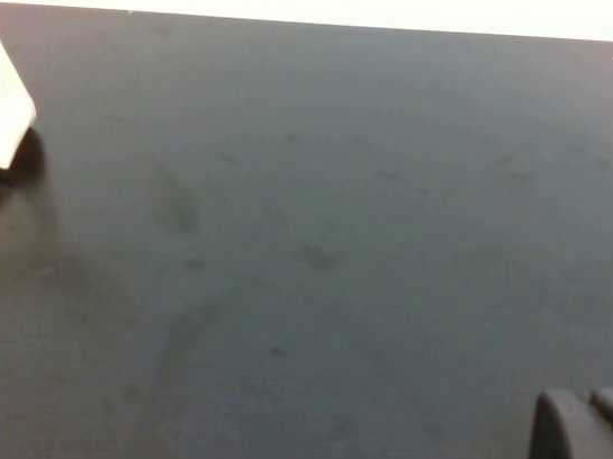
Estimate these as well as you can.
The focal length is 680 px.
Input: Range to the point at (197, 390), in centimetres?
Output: 29.2 cm
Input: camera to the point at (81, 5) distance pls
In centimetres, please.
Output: 58.2 cm
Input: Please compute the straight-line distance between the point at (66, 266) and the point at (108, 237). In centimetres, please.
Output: 2.7 cm
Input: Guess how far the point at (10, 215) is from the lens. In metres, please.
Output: 0.368 m
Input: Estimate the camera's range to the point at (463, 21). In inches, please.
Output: 24.4 in
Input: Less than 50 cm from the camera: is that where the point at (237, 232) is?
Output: yes
